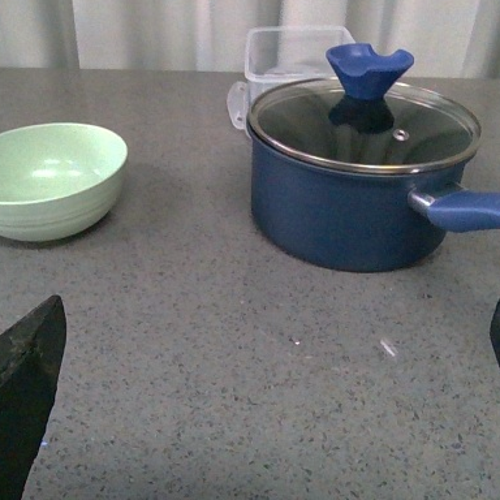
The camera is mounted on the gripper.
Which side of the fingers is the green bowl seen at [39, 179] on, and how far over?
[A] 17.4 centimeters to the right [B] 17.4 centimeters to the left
B
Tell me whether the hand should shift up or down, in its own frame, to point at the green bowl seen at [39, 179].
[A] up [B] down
B
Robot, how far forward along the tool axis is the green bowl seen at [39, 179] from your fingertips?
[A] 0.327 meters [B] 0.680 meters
A
